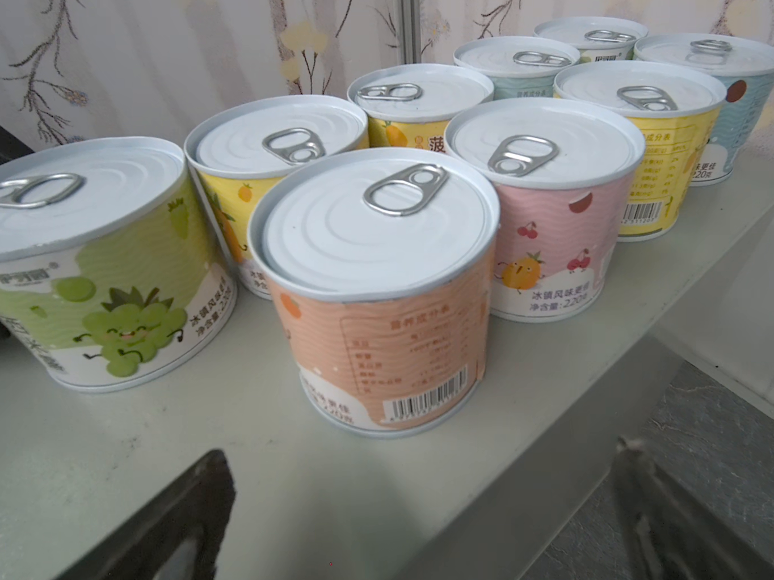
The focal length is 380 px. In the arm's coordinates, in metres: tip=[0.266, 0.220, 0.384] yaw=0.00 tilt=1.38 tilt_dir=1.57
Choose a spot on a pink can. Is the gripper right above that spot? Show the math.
Pink can: at (551, 255)
Going straight down, the gripper lands at: (419, 518)
Gap right in the picture ≈ 0.050 m
Gap up in the picture ≈ 0.067 m
Picture right, in the arm's axes = (cos(yaw), sin(yaw)) = (cos(0.00), sin(0.00)) = (1.000, 0.000)
Picture up, in the arm's axes = (-sin(yaw), cos(yaw)) = (0.000, 1.000)
Move = gap right × picture right + gap up × picture up = 0.050 × (1.000, 0.000) + 0.067 × (0.000, 1.000) = (0.050, 0.067) m
New position = tip + move = (0.266, 0.220) + (0.050, 0.067) = (0.316, 0.287) m
Length of the move = √(0.050² + 0.067²) = 0.084 m
Lined up (within 0.02 m)? 0.084 ≥ 0.02, so no
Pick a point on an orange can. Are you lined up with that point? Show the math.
Orange can: at (379, 291)
Going straight down, the gripper lands at: (419, 518)
Gap right in the picture ≈ -0.008 m
Gap up in the picture ≈ 0.025 m
Picture right, in the arm's axes = (cos(yaw), sin(yaw)) = (cos(0.00), sin(0.00)) = (1.000, 0.000)
Picture up, in the arm's axes = (-sin(yaw), cos(yaw)) = (0.000, 1.000)
Move = gap right × picture right + gap up × picture up = -0.008 × (1.000, 0.000) + 0.025 × (0.000, 1.000) = (-0.008, 0.025) m
New position = tip + move = (0.266, 0.220) + (-0.008, 0.025) = (0.258, 0.245) m
Length of the move = √((-0.008)² + 0.025²) = 0.026 m
Lined up (within 0.02 m)? 0.026 ≥ 0.02, so no
